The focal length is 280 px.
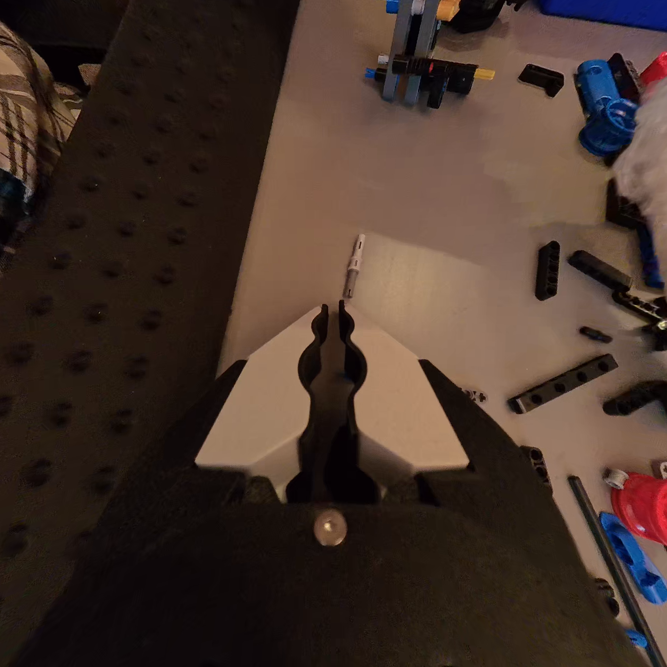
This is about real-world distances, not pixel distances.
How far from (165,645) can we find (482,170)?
256 mm

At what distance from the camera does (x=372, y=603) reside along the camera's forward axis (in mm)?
41

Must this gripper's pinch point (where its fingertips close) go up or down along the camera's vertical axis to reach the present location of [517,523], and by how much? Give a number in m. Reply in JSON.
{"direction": "down", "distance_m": 0.051}

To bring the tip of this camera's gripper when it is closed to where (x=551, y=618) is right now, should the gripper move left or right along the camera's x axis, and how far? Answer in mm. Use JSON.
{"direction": "right", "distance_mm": 31}

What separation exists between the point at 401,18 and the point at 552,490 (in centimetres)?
28.5

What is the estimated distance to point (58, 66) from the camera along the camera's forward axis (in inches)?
12.11

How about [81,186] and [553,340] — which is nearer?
[81,186]

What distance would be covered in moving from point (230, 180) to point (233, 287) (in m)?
0.059

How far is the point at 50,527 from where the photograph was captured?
0.335ft

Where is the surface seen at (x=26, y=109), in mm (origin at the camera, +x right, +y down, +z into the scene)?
(-146, -106, 133)

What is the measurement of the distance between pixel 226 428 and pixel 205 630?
0.123ft

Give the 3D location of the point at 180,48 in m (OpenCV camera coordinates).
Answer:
(-0.091, -0.171, 0.167)

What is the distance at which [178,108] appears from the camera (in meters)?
0.156

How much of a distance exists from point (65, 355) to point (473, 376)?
0.196 meters

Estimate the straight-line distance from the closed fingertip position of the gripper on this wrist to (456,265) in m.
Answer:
0.084

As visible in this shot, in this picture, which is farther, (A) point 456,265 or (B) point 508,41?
(B) point 508,41

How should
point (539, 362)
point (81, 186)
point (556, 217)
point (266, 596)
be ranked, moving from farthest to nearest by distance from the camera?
point (556, 217), point (539, 362), point (81, 186), point (266, 596)

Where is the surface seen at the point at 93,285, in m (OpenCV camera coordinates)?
(-0.108, -0.022, 0.126)

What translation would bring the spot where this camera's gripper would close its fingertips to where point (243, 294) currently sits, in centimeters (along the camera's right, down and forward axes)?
(-5.0, -0.7, 0.2)

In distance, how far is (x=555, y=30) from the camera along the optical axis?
0.804ft

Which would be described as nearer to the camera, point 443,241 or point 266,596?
point 266,596

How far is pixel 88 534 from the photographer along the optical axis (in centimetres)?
10.3

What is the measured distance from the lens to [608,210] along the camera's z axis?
0.197m

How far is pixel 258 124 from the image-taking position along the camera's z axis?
170mm

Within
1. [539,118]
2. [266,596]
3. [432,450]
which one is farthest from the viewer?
[539,118]

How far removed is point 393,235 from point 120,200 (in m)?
0.147

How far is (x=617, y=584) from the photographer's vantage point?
13.6cm
